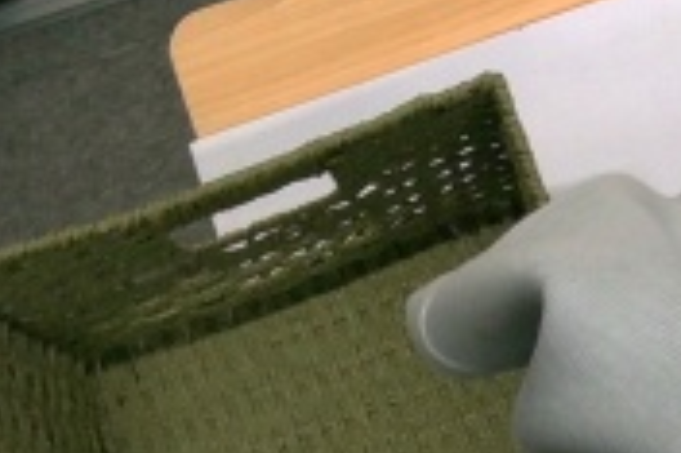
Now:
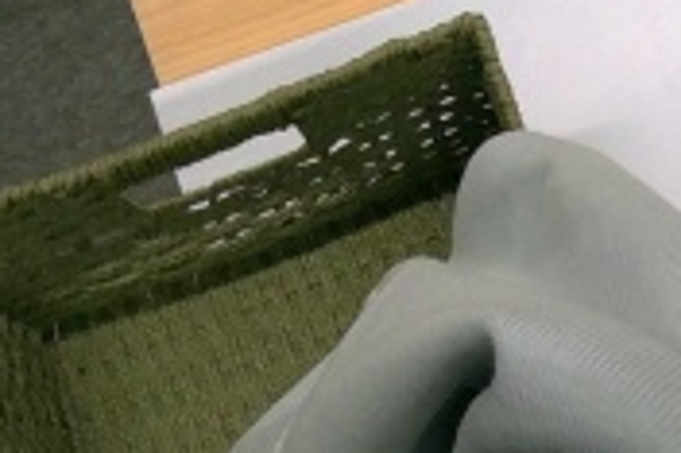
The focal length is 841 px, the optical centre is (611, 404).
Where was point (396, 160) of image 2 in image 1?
[419, 204]
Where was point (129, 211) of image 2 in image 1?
[174, 250]
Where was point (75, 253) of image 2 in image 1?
[122, 290]
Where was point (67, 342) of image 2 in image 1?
[108, 373]
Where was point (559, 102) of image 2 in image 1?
[567, 152]
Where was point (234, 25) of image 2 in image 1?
[267, 82]
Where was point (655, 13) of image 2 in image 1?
[656, 71]
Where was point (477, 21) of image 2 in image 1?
[496, 79]
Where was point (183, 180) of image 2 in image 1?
[221, 222]
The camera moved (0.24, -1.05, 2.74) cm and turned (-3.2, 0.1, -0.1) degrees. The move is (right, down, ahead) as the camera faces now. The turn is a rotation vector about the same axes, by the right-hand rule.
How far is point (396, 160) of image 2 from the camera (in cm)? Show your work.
In image 1: (419, 204)
Lens distortion: small
Without the rotation = (419, 204) rotated by (3.2, -0.1, 0.1) degrees = (415, 153)
Shift in x = 415 - 396 = 19 px
Pixels from centre = 415 - 611 = -196 px
Depth = (focal length · move right - pixels from centre · move ahead) / shift = (841 · 0.24 - (-196) · 2.74) / 19 = (201.84 - (-537.04)) / 19 = 738.88 / 19 = 38.9 cm
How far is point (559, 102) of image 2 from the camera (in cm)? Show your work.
In image 1: (567, 152)
Lens distortion: small
Without the rotation = (567, 152) rotated by (3.2, -0.1, 0.1) degrees = (565, 100)
Shift in x = 565 - 559 = 6 px, too small to triangulate
Depth by eye ≈ 44.0 cm
